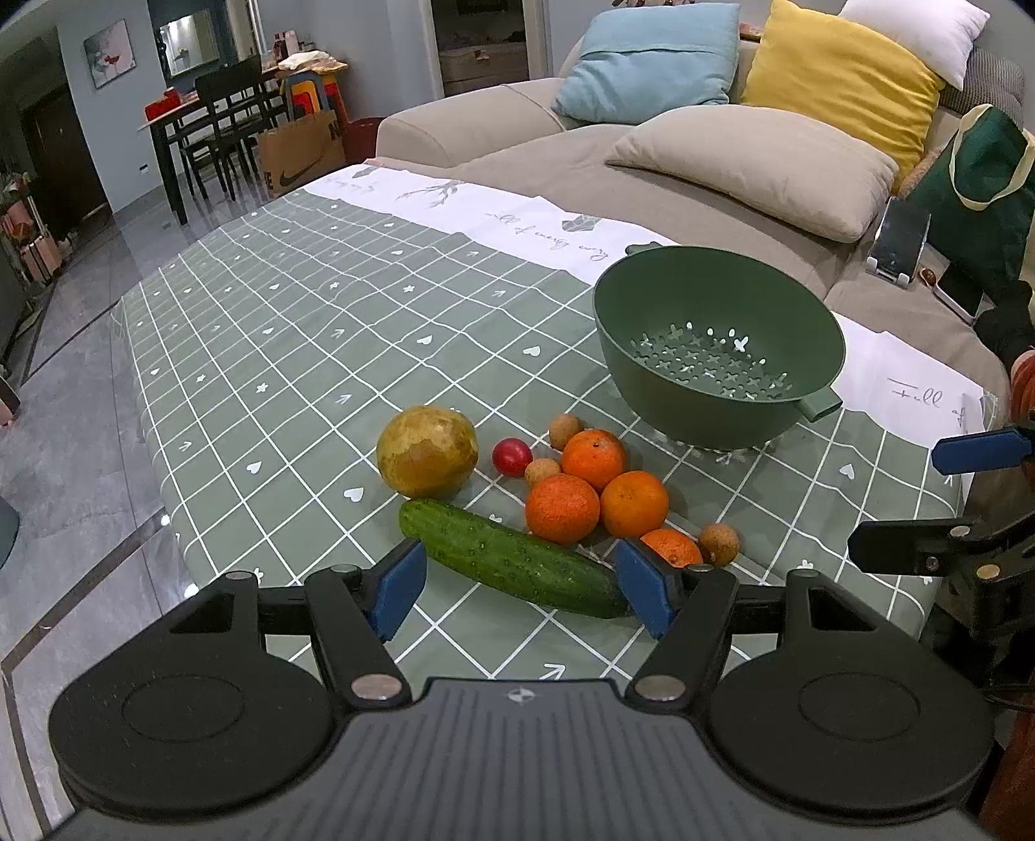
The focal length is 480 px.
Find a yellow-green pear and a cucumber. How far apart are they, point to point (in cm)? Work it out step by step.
Yellow-green pear: pixel (427, 451), depth ≈ 29.3 cm
Cucumber: pixel (512, 560), depth ≈ 26.0 cm
Difference in the image plane ≈ 7.8 cm
Depth difference = 29.3 − 26.0 = 3.3 cm
Straight-line distance = √(difference in the image plane² + depth difference²) = √(7.8² + 3.3²) = 8.5 cm
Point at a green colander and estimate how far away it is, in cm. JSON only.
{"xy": [719, 363], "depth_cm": 39.9}
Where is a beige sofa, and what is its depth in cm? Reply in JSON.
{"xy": [744, 162], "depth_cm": 56.3}
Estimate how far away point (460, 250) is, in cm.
56.6
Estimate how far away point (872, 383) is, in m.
0.36
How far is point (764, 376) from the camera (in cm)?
38.4
